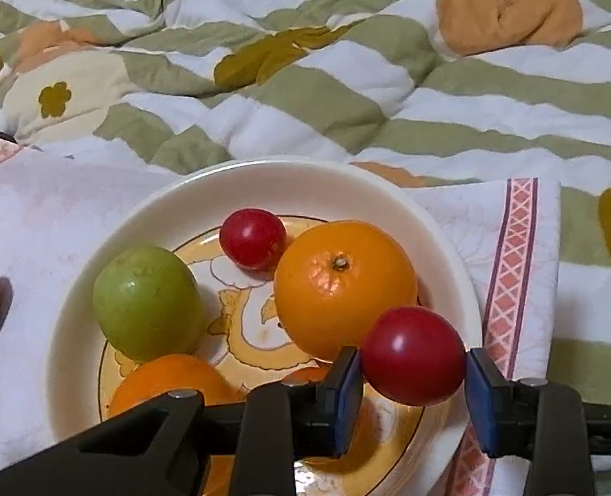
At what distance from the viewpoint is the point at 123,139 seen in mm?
670

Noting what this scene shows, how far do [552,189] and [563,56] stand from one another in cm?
45.5

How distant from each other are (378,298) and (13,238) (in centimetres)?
28.2

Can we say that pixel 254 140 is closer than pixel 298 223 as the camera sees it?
No

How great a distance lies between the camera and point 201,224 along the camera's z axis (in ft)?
0.903

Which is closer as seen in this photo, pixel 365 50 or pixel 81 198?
pixel 81 198

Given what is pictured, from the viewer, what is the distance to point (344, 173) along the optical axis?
0.810 ft

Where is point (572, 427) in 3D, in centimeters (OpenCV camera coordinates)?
(4.3, 3.0, 7.3)

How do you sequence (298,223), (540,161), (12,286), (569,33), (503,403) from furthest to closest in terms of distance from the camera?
(569,33), (540,161), (12,286), (298,223), (503,403)

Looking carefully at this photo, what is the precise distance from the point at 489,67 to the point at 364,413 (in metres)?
0.559

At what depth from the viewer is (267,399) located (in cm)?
9.5

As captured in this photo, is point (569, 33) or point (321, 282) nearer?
point (321, 282)

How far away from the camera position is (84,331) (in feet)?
0.797

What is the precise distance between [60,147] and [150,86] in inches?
6.60

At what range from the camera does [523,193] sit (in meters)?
0.263

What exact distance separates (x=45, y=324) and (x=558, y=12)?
0.720 m

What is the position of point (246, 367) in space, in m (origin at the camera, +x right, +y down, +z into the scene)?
(-0.028, 0.054, 0.230)

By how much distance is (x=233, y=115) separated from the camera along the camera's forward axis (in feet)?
1.900

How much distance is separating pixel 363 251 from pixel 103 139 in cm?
60.9

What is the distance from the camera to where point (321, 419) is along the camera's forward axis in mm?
98

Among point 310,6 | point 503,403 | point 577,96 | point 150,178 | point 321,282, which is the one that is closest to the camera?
point 503,403

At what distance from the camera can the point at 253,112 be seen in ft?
1.873

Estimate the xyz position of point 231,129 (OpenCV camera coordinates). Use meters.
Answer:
(-0.086, -0.132, 0.570)
